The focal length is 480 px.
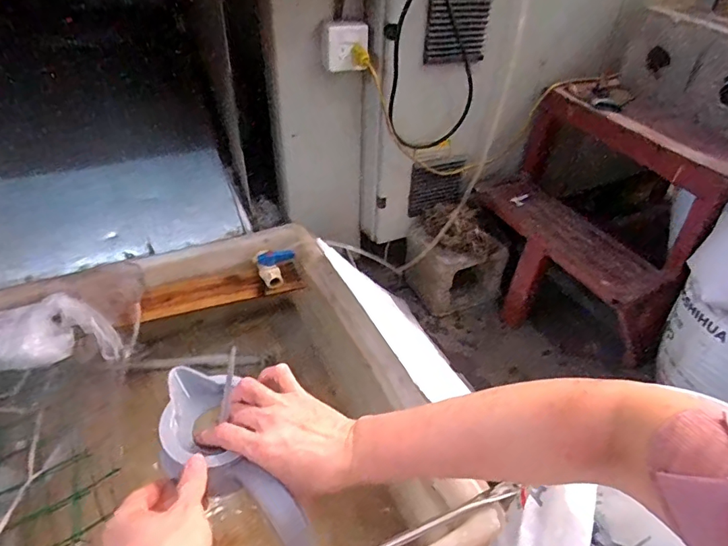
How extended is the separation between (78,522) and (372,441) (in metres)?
0.55

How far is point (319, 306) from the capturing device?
1.09m

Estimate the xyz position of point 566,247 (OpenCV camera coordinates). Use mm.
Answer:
(465, -58, 1066)

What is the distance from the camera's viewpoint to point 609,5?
1150mm

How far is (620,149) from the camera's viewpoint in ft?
3.51

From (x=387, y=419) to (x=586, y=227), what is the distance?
2.966ft

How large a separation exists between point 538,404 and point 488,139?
0.90 metres

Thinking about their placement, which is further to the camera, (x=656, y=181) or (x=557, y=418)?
(x=656, y=181)

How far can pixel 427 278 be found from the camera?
1.25 m

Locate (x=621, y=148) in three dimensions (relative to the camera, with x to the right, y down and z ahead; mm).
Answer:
(596, -288, 1065)

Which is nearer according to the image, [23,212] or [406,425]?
[406,425]

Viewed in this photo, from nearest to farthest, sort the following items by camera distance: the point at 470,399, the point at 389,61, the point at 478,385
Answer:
the point at 470,399, the point at 389,61, the point at 478,385

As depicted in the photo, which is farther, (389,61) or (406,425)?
(389,61)

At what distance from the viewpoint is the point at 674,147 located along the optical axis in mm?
923

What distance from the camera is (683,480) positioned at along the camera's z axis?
0.25 meters

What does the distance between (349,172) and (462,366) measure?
0.58m

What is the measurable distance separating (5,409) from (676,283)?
128.8cm

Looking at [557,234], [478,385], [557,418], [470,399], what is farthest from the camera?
[478,385]

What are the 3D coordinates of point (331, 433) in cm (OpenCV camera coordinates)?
(-2.6, 13.5, 41.1)

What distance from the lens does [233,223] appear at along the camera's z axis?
3.651ft

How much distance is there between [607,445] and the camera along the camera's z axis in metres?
0.32

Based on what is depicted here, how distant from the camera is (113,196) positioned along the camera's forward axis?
1.10 meters

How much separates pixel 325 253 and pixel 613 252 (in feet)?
2.09
